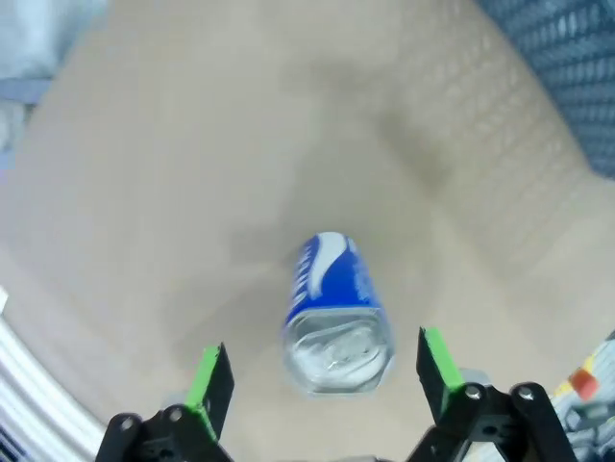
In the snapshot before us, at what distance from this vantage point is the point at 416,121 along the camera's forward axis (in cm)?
24.5

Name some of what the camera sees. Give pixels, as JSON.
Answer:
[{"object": "can", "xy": [335, 314]}]

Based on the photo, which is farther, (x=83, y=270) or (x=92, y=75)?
(x=83, y=270)

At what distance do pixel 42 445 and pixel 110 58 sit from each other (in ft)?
1.76

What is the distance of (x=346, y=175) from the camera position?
257 millimetres

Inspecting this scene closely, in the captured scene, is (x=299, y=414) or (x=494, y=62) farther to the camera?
(x=299, y=414)

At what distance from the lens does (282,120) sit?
24.6cm

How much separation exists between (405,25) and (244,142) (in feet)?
0.51

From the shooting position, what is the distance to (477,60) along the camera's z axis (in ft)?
0.75

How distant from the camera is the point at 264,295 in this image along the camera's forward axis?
284mm

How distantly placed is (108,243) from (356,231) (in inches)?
8.56

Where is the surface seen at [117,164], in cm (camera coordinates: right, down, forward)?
(-16.5, -7.1, 25.4)

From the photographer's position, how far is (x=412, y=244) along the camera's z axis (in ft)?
0.89

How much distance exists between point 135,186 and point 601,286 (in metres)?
0.47

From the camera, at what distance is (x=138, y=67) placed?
0.23 meters

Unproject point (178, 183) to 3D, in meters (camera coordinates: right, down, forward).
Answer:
(-0.108, -0.052, 0.259)

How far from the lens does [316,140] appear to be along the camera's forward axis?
0.819ft

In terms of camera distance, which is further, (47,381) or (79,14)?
(47,381)
